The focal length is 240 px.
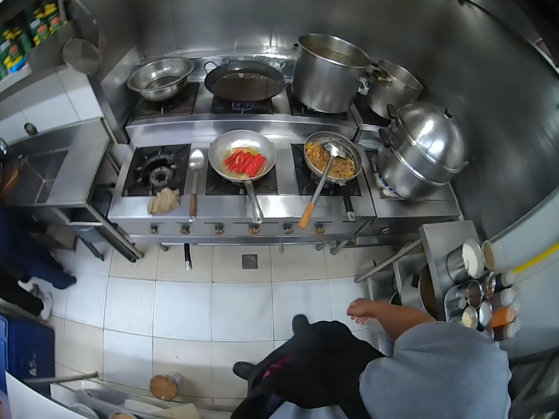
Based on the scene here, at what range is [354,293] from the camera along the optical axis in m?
1.518

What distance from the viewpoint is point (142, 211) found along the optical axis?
2.828ft

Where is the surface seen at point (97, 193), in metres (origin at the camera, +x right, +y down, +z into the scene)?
(-0.999, -0.092, 1.046)

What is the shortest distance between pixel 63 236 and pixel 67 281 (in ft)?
1.122

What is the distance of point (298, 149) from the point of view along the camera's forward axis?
1.119 m

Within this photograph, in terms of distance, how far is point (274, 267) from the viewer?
1539 millimetres

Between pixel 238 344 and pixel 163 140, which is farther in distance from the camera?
pixel 238 344

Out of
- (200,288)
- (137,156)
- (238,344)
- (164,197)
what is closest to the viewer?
(164,197)

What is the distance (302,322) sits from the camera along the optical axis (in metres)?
1.298

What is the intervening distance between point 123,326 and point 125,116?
4.140 feet

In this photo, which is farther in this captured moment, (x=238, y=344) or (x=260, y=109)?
(x=238, y=344)

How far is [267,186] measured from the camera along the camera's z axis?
0.986 m

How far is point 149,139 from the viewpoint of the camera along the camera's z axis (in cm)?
105.3

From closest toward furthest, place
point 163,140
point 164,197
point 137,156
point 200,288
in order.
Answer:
point 164,197, point 137,156, point 163,140, point 200,288

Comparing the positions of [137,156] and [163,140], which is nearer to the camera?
[137,156]

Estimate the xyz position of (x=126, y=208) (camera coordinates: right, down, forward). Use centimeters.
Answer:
(-63.6, -0.6, 85.3)

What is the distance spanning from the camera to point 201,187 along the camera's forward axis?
949 mm

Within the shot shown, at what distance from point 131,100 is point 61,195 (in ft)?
1.955

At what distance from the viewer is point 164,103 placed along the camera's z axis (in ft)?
3.271

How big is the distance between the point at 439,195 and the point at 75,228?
1924 millimetres

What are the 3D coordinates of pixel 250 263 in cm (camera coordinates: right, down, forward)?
(-18.5, 35.6, 153.6)

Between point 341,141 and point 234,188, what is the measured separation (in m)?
0.553

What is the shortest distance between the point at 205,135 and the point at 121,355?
4.740 feet
